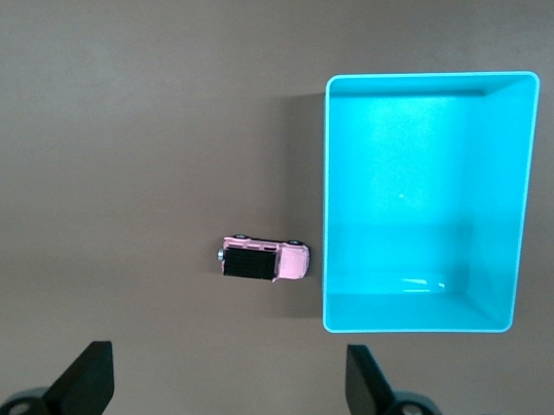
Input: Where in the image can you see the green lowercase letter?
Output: not visible
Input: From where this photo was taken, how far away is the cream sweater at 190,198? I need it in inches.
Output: no cream sweater in view
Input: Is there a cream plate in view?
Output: nope
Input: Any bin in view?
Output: yep
